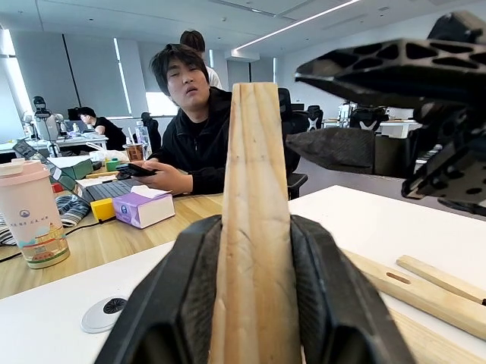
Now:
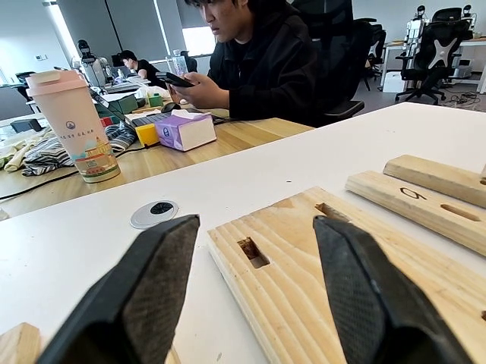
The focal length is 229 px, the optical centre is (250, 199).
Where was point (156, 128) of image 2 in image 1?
[114, 204]
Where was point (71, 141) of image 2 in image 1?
[21, 228]
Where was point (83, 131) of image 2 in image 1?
[37, 218]
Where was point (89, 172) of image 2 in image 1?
[36, 258]
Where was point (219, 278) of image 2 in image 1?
out of view
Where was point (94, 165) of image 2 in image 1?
[43, 251]
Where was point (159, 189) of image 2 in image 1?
[114, 280]
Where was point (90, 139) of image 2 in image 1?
[43, 225]
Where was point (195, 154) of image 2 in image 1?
[152, 232]
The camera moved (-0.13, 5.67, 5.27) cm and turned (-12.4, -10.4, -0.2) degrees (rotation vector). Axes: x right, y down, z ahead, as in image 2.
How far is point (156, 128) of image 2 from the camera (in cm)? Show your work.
In image 1: (114, 204)
Lens distortion: small
Corrected for the turn = (114, 204) rotated by (12.4, 10.4, 0.2) degrees = (164, 155)
Disparity in y = 155 - 128 = 27 px
Pixels from centre = 155 - 199 = -44 px
Depth = (focal length * move down - pixels from centre * move ahead) / disparity = (229 * 5.67 - (-44) * 5.27) / 27 = (1298.43 - (-231.88)) / 27 = 1530.31 / 27 = 56.7 cm
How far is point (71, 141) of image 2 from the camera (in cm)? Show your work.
In image 1: (21, 228)
Lens distortion: small
Corrected for the turn = (21, 228) rotated by (12.4, 10.4, 0.2) degrees = (92, 177)
Disparity in y = 177 - 141 = 36 px
Pixels from centre = 177 - 199 = -22 px
Depth = (focal length * move down - pixels from centre * move ahead) / disparity = (229 * 5.67 - (-22) * 5.27) / 36 = (1298.43 - (-115.94)) / 36 = 1414.37 / 36 = 39.3 cm
